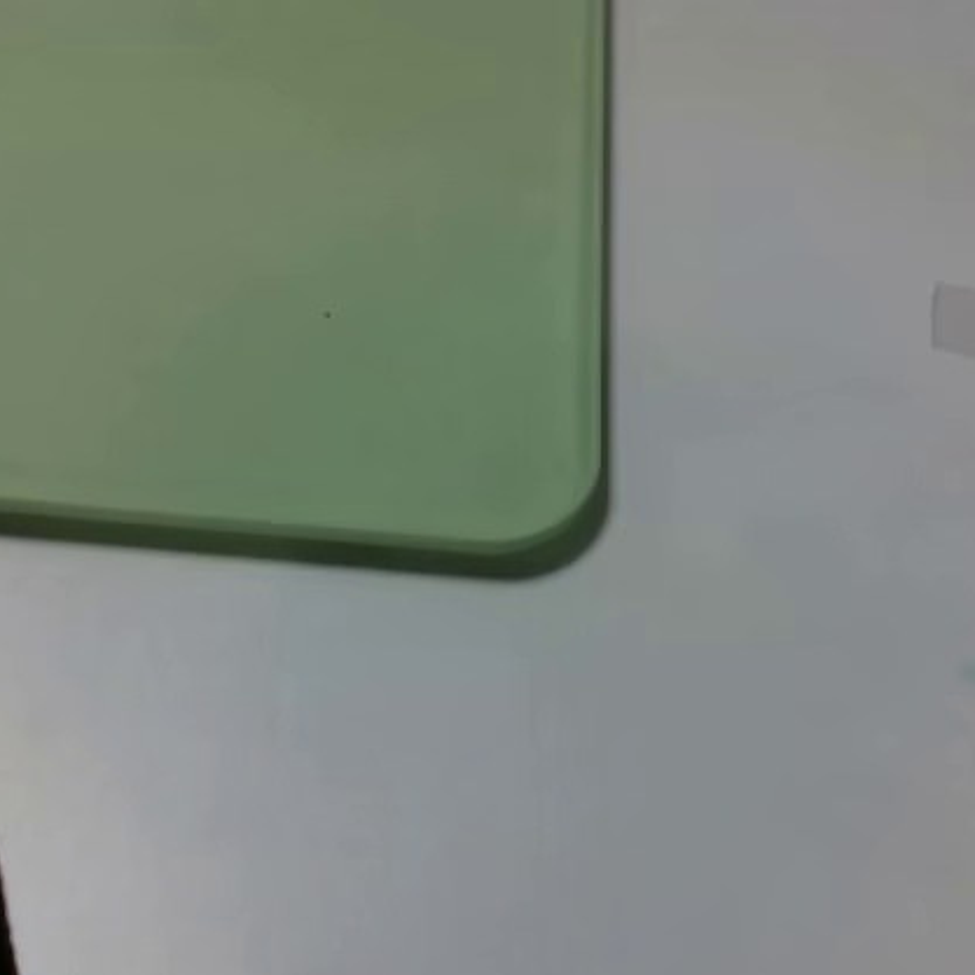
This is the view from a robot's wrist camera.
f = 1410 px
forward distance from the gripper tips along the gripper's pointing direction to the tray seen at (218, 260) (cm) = 36.4
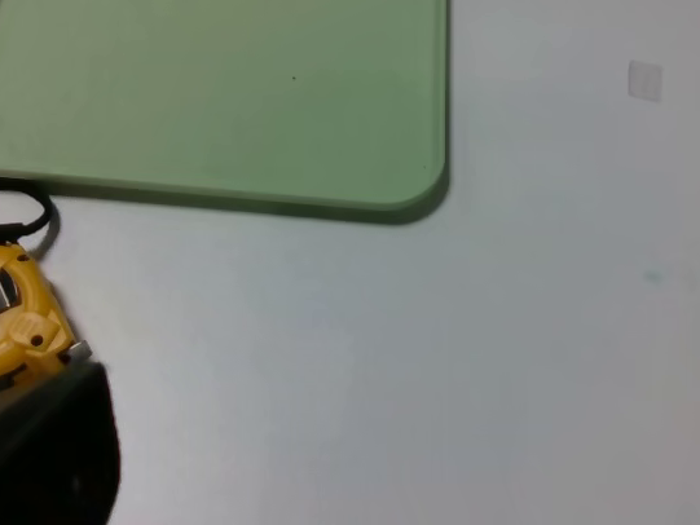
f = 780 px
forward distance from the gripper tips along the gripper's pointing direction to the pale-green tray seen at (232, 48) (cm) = 36.4
